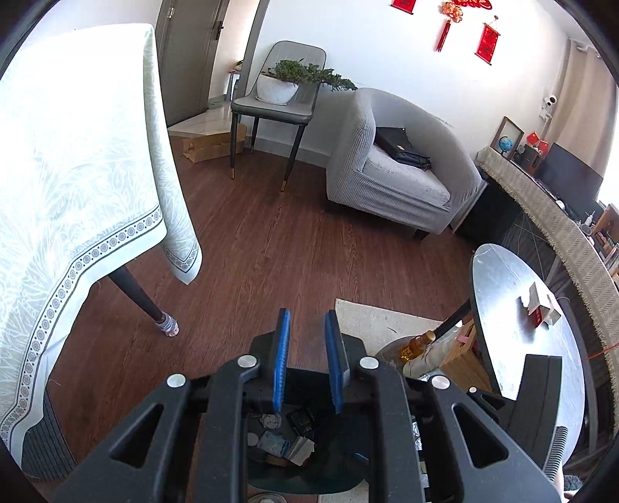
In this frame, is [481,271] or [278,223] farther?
[278,223]

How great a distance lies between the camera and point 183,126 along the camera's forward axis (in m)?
1.658

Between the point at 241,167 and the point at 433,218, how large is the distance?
112.1cm

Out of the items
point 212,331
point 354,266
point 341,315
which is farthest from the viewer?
point 354,266

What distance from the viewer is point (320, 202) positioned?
1.256 m

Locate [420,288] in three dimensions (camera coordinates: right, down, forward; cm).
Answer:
(51.9, 14.6, 100.1)

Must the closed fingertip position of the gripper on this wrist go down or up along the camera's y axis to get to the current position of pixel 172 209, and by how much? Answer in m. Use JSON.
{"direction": "up", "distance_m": 0.103}

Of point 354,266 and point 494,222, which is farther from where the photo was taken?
point 494,222

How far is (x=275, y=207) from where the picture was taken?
1.126 meters

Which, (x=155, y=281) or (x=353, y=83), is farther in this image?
(x=353, y=83)

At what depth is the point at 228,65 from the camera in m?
2.003

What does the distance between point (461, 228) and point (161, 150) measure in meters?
1.797

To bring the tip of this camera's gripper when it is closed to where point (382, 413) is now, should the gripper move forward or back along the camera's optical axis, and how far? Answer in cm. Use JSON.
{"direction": "back", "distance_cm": 7.8}

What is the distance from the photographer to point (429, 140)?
1129 millimetres

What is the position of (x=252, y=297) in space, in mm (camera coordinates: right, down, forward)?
(-181, 136, 759)

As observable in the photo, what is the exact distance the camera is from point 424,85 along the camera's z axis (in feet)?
3.532

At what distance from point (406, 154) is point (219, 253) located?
983 mm

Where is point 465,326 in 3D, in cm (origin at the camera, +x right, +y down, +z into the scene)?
(34.1, 15.1, 41.2)

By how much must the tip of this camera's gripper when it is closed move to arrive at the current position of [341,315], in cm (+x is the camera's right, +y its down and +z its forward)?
(11.7, 16.9, 66.6)

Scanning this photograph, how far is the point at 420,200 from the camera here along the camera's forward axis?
3.307ft

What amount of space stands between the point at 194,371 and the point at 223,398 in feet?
2.050

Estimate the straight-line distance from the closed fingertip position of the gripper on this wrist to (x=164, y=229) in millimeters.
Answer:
261

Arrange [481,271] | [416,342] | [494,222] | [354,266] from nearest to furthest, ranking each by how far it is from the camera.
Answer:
[481,271] → [416,342] → [354,266] → [494,222]

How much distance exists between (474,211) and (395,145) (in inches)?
31.64

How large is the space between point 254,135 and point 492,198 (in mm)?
1681

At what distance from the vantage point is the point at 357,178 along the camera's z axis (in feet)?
3.208

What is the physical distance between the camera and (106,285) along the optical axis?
60.5 centimetres
